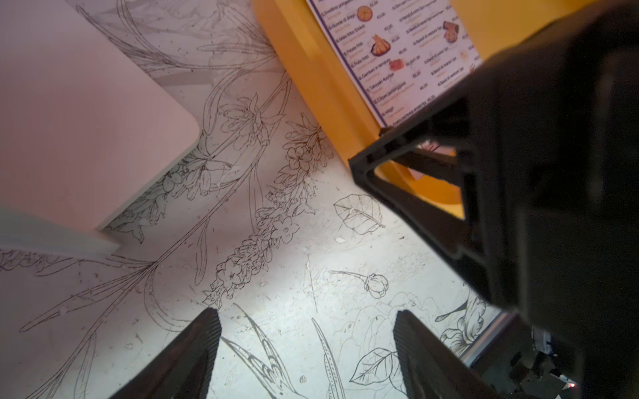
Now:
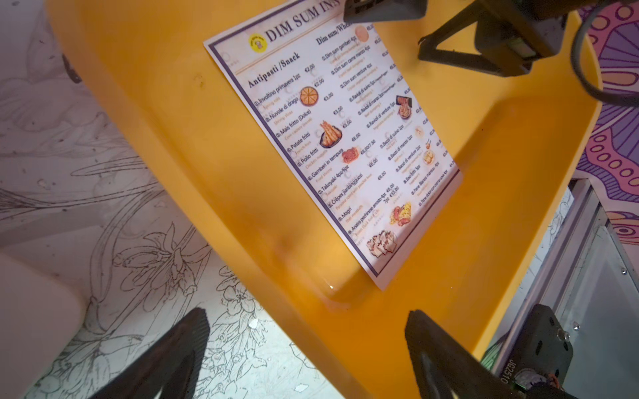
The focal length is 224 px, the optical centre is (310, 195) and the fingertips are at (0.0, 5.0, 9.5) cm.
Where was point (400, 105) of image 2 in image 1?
[446, 30]
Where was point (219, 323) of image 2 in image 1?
[283, 172]
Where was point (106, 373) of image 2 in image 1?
[208, 182]
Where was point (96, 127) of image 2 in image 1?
[213, 20]
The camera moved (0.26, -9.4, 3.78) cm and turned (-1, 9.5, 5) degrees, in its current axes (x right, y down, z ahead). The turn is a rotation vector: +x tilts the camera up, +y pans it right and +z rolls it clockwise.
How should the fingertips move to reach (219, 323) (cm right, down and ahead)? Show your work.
Same point in image 1: (283, 172)
Lens distortion: small
Corrected for the turn = (283, 172) rotated by (1, -9.5, -5) degrees = (242, 171)
Shift in y = 171 - 323 = -152 px
Pixels from centre = 171 - 195 = -24 px
Depth = (focal length * move down - pixels from centre * move ahead) / shift = (224 * (-9.4) - (-24) * 3.78) / (-152) = (-2105.6 - (-90.72)) / (-152) = -2014.88 / (-152) = 13.3 cm
Right of the camera ≈ -5.4 cm
Down from the camera ≈ 7.1 cm
From the fingertips = (right, down, depth) - fingertips = (-5.4, 7.1, 13.3) - (0.0, 5.0, 9.5) = (-5.4, 2.1, 3.8) cm
Is that point where the fingertips would close? no
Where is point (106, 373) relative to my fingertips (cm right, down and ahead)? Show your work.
Same point in image 1: (208, 182)
Lens distortion: small
Corrected for the turn = (208, 182) rotated by (1, -9.5, -5) degrees = (158, 188)
Shift in y = 188 - 373 = -185 px
Pixels from centre = 188 - 195 = -7 px
Depth = (focal length * move down - pixels from centre * move ahead) / shift = (224 * (-9.4) - (-7) * 3.78) / (-185) = (-2105.6 - (-26.46)) / (-185) = -2079.14 / (-185) = 11.2 cm
Right of the camera ≈ -10.2 cm
Down from the camera ≈ 8.4 cm
From the fingertips = (right, down, depth) - fingertips = (-10.2, 8.4, 11.2) - (0.0, 5.0, 9.5) = (-10.2, 3.4, 1.7) cm
Is that point where the fingertips would close? no
